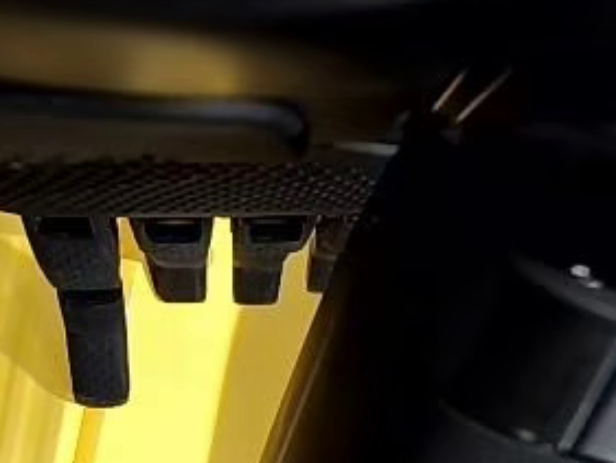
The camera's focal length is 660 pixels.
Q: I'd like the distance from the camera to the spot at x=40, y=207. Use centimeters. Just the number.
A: 10.0
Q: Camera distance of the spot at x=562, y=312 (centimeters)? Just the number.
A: 5.7
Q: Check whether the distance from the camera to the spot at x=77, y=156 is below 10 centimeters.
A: Yes.
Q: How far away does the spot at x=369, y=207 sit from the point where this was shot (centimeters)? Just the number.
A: 7.3
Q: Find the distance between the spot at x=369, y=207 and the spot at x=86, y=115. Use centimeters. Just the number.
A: 3.0
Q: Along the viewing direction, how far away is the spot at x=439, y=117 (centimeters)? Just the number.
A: 6.6
